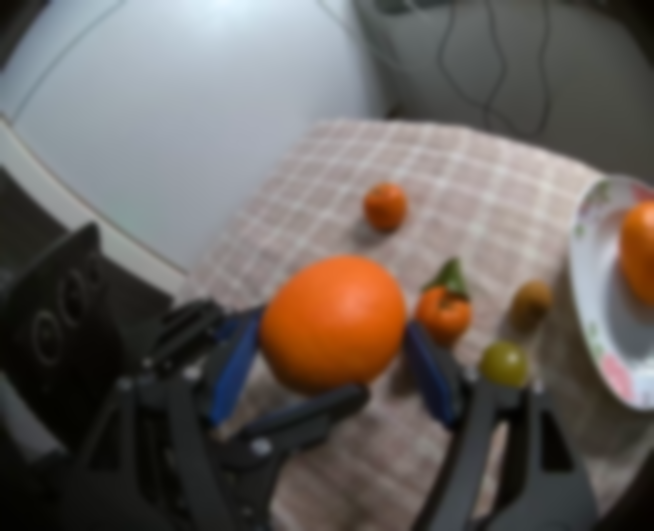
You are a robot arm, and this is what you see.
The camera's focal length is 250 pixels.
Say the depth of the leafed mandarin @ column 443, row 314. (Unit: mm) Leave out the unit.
132
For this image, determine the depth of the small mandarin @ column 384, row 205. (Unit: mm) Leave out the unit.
199
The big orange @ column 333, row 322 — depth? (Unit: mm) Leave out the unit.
95
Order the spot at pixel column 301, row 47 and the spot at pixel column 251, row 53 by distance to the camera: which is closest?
spot at pixel column 251, row 53
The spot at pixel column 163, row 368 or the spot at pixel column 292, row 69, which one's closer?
spot at pixel column 163, row 368
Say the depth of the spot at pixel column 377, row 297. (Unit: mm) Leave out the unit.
102
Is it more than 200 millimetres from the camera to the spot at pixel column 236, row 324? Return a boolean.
false
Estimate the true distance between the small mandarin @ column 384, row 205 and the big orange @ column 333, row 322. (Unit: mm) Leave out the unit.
132
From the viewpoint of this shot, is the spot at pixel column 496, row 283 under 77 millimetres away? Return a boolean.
false
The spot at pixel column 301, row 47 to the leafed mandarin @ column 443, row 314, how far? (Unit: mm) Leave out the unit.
460
